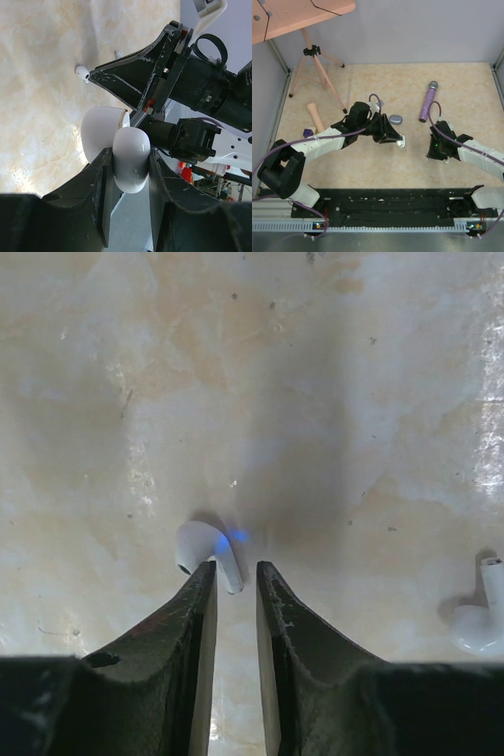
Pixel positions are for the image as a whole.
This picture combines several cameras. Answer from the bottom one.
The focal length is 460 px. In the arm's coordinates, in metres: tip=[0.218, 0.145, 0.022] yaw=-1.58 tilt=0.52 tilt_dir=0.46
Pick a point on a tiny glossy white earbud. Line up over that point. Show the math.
Tiny glossy white earbud: pixel (206, 549)
Where the gripper would land: (245, 553)
Error right in the image ≈ -0.013 m
Error up in the image ≈ 0.001 m
Image right, in the arm's axes = (cos(yaw), sin(yaw)) = (cos(-1.58), sin(-1.58)) = (-0.009, -1.000)
Image up, in the arm's axes = (-sin(yaw), cos(yaw)) = (1.000, -0.009)
Move = error right × image right + error up × image up = -0.013 × (-0.009, -1.000) + 0.001 × (1.000, -0.009) = (0.001, 0.013) m
New position = tip + move = (0.218, 0.145) + (0.001, 0.013) = (0.219, 0.158) m
Length of the move = √(0.001² + 0.013²) = 0.013 m
Lined up already (within 0.02 m)? 0.013 < 0.02, so yes
